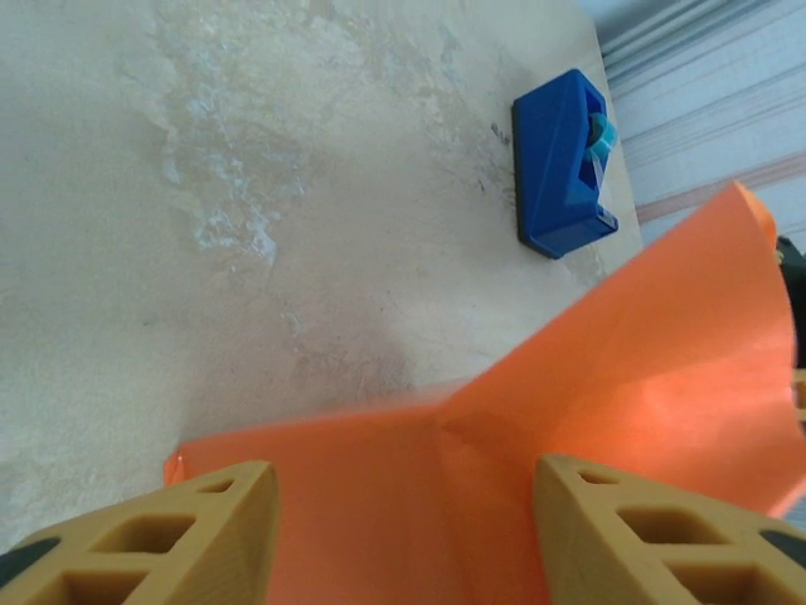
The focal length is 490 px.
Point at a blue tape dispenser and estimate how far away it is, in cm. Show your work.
Pixel: (563, 164)
Edges: (561, 75), (571, 251)
Size in pixels = sqrt((571 - 561)**2 + (251 - 75)**2) = 176 px
True size ~ 15.7 cm
Depth = focal length * true size / size in pixels = 490 * 15.7 / 176 = 43.7 cm
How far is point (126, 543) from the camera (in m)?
0.070
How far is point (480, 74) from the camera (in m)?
0.445
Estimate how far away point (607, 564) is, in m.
0.062
